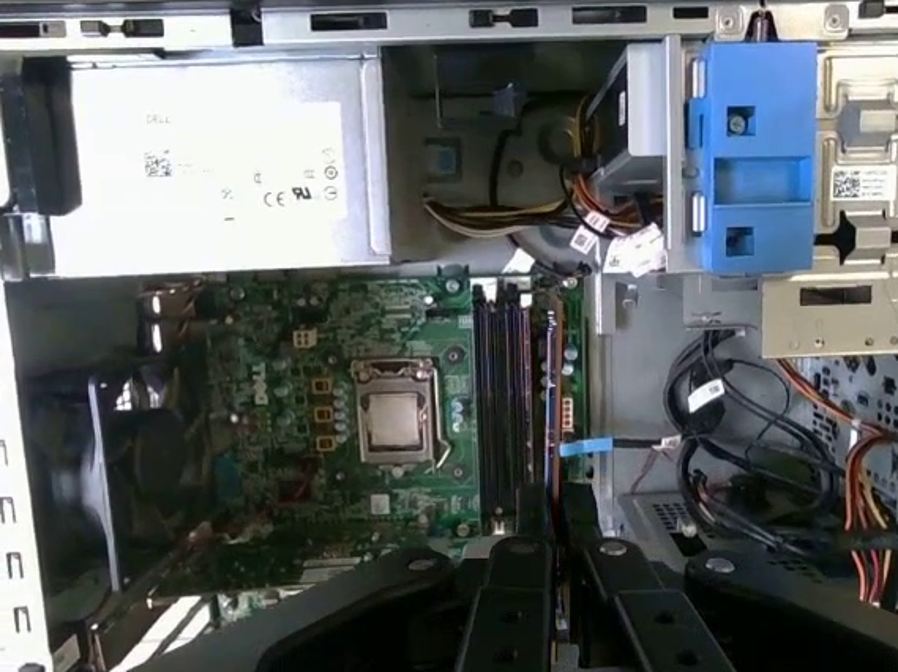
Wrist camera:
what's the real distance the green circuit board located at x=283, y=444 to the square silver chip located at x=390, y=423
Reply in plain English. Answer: Straight-line distance, the green circuit board to the square silver chip: 7.1 centimeters.
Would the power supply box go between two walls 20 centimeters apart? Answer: Yes.
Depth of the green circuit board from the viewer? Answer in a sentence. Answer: From where the picture was taken, the green circuit board is about 39.5 centimeters away.
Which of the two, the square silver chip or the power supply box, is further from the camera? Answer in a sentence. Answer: Depth comparison of the square silver chip and the power supply box: the farther is the square silver chip.
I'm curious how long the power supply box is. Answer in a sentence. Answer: The length of the power supply box is about 11.4 centimeters.
